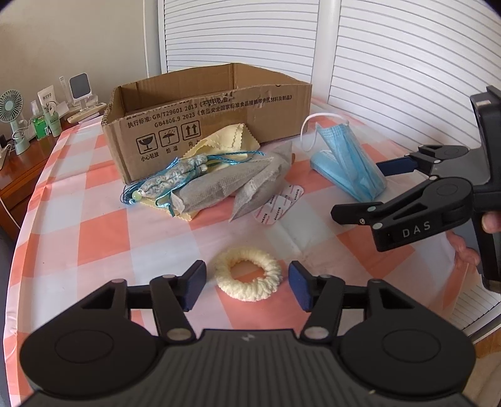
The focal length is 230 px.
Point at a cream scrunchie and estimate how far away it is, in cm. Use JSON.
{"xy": [260, 289], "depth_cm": 14.3}
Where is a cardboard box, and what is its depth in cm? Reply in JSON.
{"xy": [153, 119], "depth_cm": 20.2}
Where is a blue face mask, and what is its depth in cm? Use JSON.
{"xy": [345, 164], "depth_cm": 20.2}
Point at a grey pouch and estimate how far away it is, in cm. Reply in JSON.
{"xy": [265, 184], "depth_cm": 18.0}
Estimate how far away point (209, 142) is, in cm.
23.1
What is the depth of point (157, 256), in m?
0.173
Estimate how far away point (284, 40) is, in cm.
49.3
